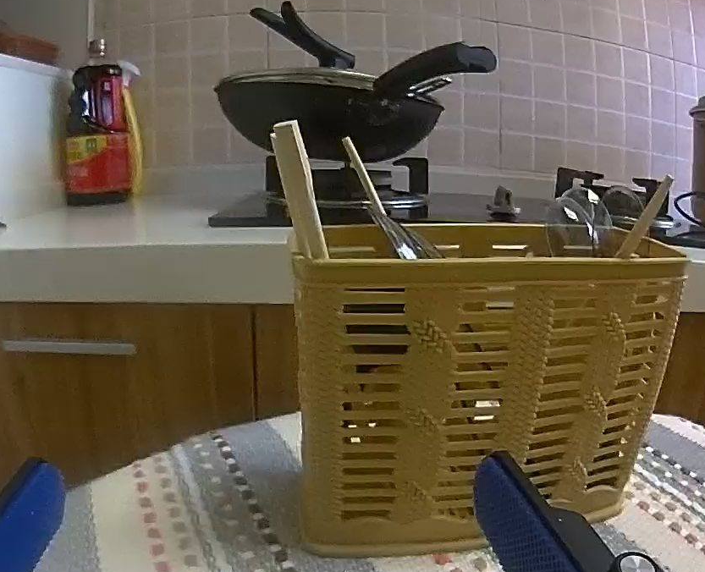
Who is nearer to the camera, the surface at <173, 207> or the surface at <91, 399>? surface at <91, 399>
Now find how far the surface at <672, 383> is from the surface at <173, 207>. (in cm) Leave out the unit. 66.5
camera to the surface at <355, 442> distance pls
(in cm) Leave out the unit. 21.3
So how far away from us is the surface at <239, 515> in this picture? (in cm) Leave out the unit. 25.4
